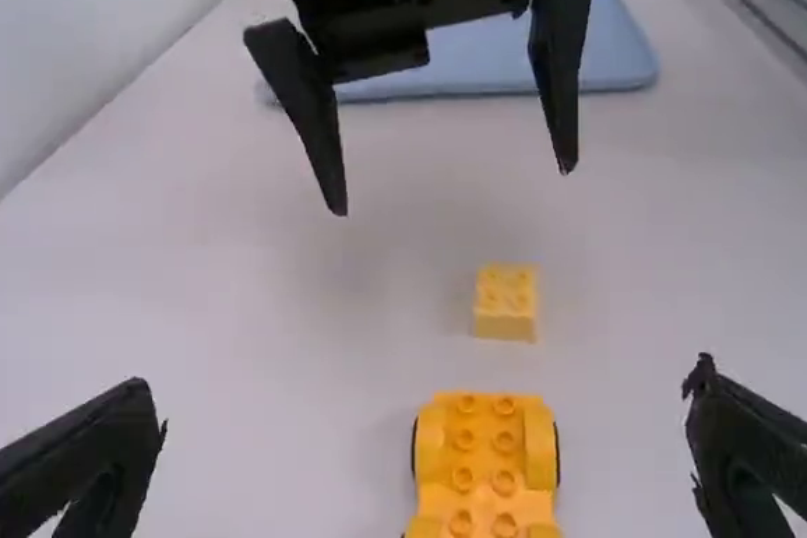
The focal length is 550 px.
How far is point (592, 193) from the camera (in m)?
0.38
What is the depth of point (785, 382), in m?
0.26
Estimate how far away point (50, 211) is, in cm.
42.8
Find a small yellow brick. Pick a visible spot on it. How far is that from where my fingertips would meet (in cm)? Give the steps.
Where the fingertips would meet: at (423, 406), depth ≈ 9.5 cm
Small yellow brick: at (506, 303), depth ≈ 28.5 cm
Forward = object depth - fingertip depth = 28.5 - 9.5 = 19.0 cm
Right of the fingertips ≈ 4.4 cm
Down from the fingertips ≈ 1.6 cm
Total distance = √(forward² + right² + down²) = √(19.0² + 4.4² + 1.6²) = 19.6 cm
